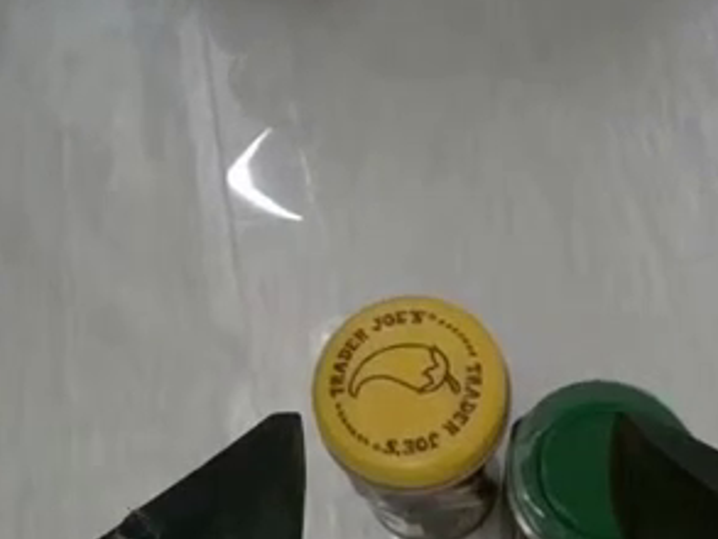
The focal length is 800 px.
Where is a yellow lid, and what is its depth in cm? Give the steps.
Pixel: (412, 373)
Endpoints: (314, 393), (508, 393)
Size in pixels = 508 - 314 = 194 px
Real size ~ 4.8 cm
Distance from the camera = focal length * real size / size in pixels = 800 * 4.8 / 194 = 19.8 cm
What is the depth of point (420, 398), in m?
0.195
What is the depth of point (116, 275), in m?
0.340
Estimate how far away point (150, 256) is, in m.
0.342
